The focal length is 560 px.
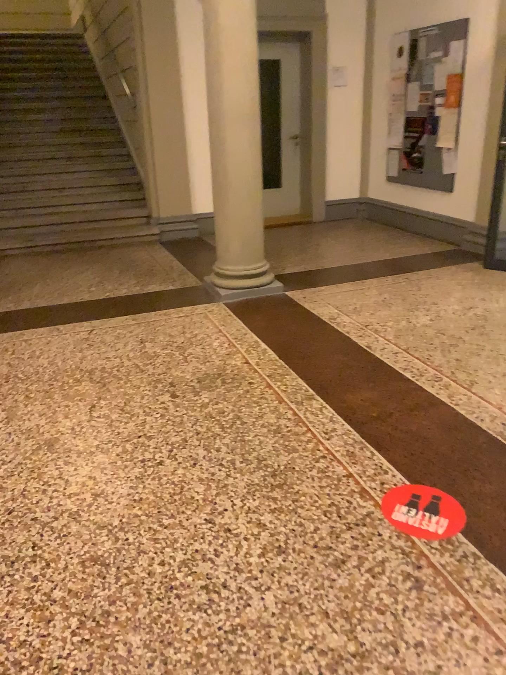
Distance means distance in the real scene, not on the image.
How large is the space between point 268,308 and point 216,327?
50cm

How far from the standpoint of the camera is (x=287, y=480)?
2234 millimetres

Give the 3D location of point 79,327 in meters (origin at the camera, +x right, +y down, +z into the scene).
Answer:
(-1.20, -0.02, 3.88)

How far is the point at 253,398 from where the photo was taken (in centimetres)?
287

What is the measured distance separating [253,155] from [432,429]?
2.50 meters

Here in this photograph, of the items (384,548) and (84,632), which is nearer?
(84,632)

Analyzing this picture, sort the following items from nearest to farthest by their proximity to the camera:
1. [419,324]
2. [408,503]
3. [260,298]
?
[408,503] → [419,324] → [260,298]

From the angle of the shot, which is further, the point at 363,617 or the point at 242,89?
the point at 242,89

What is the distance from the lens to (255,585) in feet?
5.73

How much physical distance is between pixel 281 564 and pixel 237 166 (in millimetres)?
3030

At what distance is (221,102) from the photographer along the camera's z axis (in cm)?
399

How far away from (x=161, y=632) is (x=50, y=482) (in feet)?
2.93

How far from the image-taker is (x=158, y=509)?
2.09 meters

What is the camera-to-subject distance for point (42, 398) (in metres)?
2.91

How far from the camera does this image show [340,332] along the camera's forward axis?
3.65m

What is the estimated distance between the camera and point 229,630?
1607 millimetres

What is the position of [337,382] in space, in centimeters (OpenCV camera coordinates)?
(46, 28, 300)

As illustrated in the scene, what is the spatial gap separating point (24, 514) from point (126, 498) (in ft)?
1.24

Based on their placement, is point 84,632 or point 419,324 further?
point 419,324

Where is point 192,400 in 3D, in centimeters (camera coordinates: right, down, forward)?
(-30, 36, 285)

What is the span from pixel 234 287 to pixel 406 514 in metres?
2.64

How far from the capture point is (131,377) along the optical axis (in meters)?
3.12

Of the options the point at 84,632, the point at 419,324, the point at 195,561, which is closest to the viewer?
the point at 84,632
